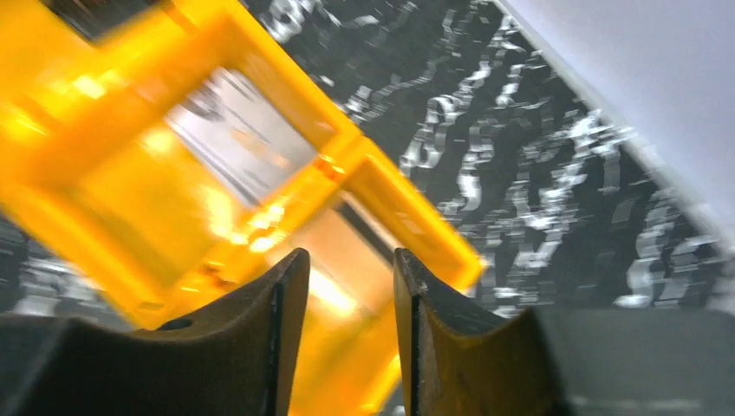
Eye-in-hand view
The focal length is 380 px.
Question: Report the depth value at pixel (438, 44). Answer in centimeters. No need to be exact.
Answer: Looks like 35 cm.

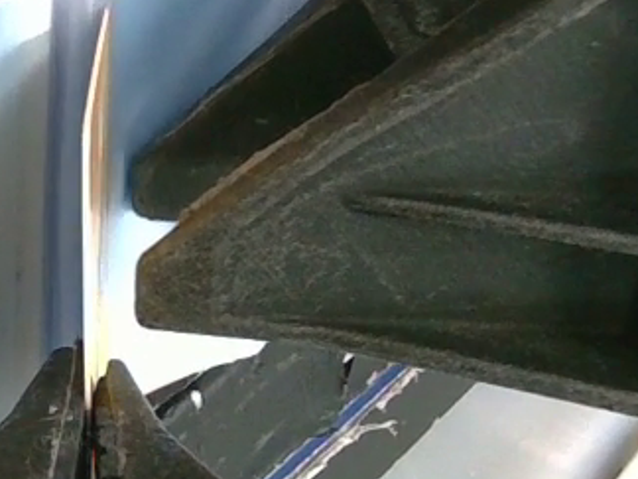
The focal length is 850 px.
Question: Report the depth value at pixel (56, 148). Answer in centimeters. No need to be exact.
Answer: Looks like 14 cm.

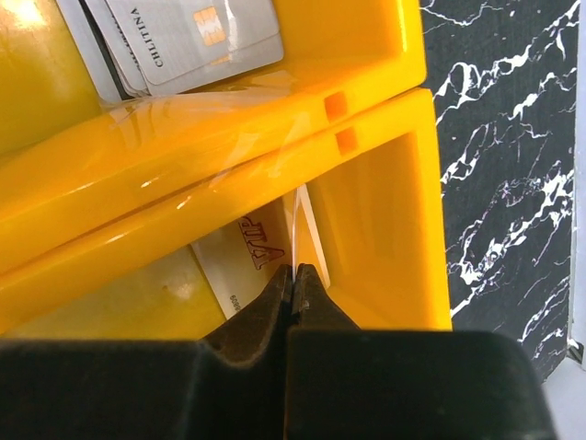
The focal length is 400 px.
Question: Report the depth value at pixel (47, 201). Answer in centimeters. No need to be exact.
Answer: Looks like 8 cm.

